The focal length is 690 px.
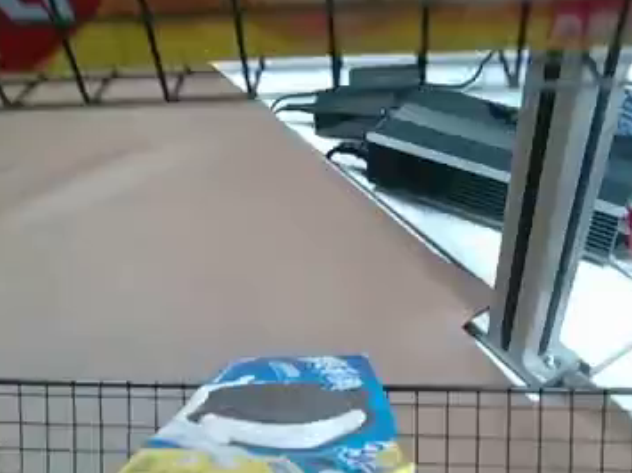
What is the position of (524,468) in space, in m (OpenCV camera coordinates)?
(0.137, 0.153, 0.440)

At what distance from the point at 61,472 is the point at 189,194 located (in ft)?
1.073

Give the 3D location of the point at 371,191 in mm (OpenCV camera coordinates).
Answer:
(55, -44, 695)

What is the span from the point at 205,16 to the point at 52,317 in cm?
53.4

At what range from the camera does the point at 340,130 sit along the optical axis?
2.557 feet

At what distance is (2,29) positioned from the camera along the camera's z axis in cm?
10.8

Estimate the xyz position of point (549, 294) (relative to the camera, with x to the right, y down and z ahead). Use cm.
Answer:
(15.6, 3.9, 45.9)

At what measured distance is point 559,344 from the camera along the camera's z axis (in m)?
0.509

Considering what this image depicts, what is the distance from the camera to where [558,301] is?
0.471 m

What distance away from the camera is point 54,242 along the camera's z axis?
0.662m

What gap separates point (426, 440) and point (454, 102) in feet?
1.249

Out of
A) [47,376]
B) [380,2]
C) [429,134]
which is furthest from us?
[429,134]

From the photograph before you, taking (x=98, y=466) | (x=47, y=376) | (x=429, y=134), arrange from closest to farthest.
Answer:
(x=98, y=466) → (x=47, y=376) → (x=429, y=134)

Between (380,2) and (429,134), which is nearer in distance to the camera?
(380,2)

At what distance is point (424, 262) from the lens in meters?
0.605

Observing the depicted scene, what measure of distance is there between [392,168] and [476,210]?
92 millimetres

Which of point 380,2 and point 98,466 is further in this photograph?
point 98,466

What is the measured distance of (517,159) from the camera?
0.422 m

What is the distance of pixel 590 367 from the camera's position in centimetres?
50.3

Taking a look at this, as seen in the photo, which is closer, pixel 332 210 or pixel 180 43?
pixel 180 43

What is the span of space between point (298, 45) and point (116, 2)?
2.7 centimetres

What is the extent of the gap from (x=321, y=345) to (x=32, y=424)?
220mm

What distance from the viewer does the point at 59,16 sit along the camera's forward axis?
105mm
